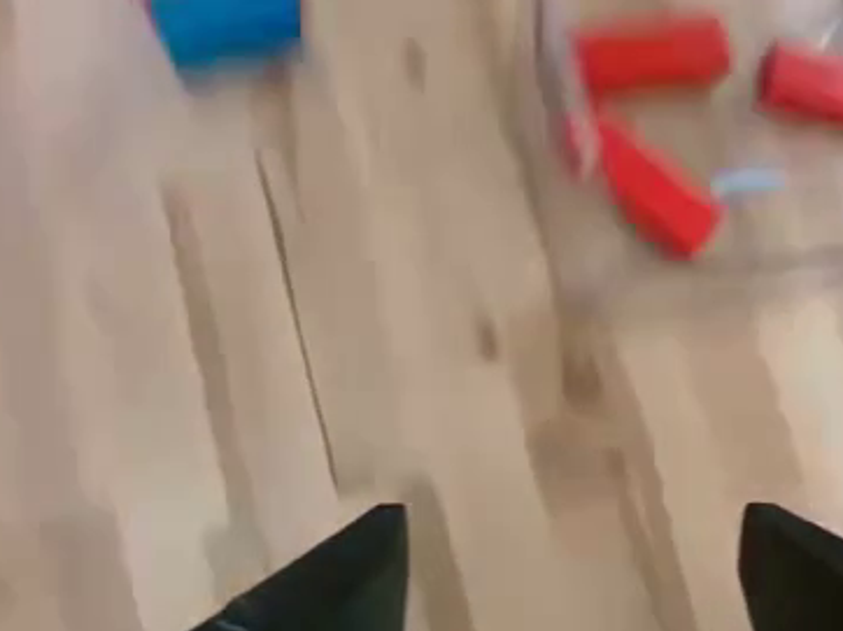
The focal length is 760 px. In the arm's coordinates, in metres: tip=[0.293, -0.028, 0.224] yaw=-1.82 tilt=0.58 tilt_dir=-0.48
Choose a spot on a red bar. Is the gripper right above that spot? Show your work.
Red bar: pixel (667, 206)
Spot straight below the gripper: (469, 560)
Gap right in the picture ≈ 0.092 m
Gap up in the picture ≈ 0.166 m
Picture right, in the arm's axes = (cos(yaw), sin(yaw)) = (cos(-1.82), sin(-1.82)) = (-0.247, -0.969)
Picture up, in the arm's axes = (-sin(yaw), cos(yaw)) = (0.969, -0.247)
Move = gap right × picture right + gap up × picture up = 0.092 × (-0.247, -0.969) + 0.166 × (0.969, -0.247) = (0.138, -0.130) m
New position = tip + move = (0.293, -0.028) + (0.138, -0.130) = (0.431, -0.158) m
Distance to move = √(0.138² + (-0.130)²) = 0.190 m
Lined up (within 0.02 m)? 0.190 ≥ 0.02, so no
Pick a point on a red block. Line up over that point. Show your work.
Red block: pixel (820, 84)
Spot straight below the gripper: (469, 560)
Gap right in the picture ≈ 0.180 m
Gap up in the picture ≈ 0.243 m
Picture right, in the arm's axes = (cos(yaw), sin(yaw)) = (cos(-1.82), sin(-1.82)) = (-0.247, -0.969)
Picture up, in the arm's axes = (-sin(yaw), cos(yaw)) = (0.969, -0.247)
Move = gap right × picture right + gap up × picture up = 0.180 × (-0.247, -0.969) + 0.243 × (0.969, -0.247) = (0.191, -0.234) m
New position = tip + move = (0.293, -0.028) + (0.191, -0.234) = (0.484, -0.262) m
Distance to move = √(0.191² + (-0.234)²) = 0.302 m
Lined up before moving (within 0.02 m)? 0.302 ≥ 0.02, so no
